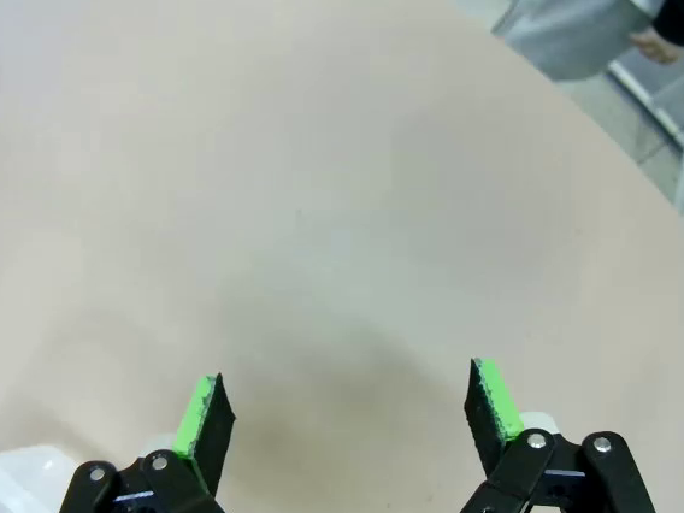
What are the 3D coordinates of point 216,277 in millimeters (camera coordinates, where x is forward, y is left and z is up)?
(237, 70, -11)

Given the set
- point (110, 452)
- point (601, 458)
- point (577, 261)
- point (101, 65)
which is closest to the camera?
point (601, 458)

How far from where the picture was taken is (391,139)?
0.877 ft

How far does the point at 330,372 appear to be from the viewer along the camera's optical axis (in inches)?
9.39

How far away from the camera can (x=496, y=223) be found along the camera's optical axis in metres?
0.270

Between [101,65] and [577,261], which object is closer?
[101,65]

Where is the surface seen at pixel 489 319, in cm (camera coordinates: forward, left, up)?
(25.9, -9.2, -3.9)

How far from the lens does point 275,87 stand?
10.28 inches

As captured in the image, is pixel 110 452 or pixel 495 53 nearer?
pixel 110 452

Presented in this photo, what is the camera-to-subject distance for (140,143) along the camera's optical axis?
24.1 cm

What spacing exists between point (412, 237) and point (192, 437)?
0.609 feet

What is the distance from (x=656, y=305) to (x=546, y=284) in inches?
4.80

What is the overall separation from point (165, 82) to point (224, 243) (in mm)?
116

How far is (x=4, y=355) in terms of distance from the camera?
207 millimetres

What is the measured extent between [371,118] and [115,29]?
19.5cm

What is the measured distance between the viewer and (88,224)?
0.229 meters

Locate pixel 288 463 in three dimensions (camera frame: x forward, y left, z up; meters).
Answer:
(0.226, 0.030, -0.117)

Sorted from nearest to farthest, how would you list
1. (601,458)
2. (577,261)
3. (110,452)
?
(601,458) → (110,452) → (577,261)

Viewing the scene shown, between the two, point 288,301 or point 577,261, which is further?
point 577,261

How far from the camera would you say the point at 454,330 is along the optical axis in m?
0.254

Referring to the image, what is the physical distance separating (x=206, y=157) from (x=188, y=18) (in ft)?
0.367

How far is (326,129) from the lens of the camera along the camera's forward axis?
0.262 m

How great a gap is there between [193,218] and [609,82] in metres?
1.790
